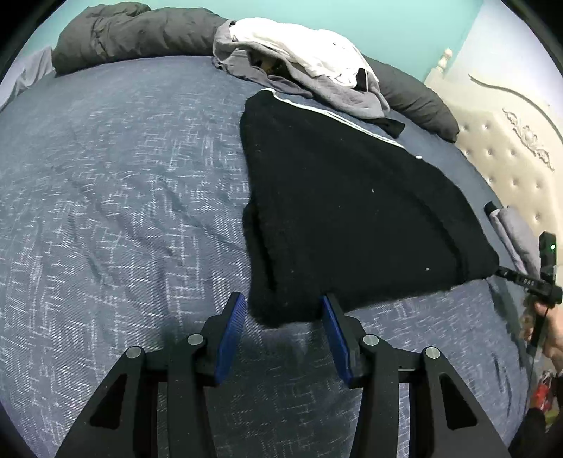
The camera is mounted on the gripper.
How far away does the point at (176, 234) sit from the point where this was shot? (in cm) Around 12.5 cm
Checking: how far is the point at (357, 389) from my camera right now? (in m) Around 0.112 m
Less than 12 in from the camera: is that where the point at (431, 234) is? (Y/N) Y
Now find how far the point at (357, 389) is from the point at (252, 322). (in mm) Around 84 mm
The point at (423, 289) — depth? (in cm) Around 17.3 cm
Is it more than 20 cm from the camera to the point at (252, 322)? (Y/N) N
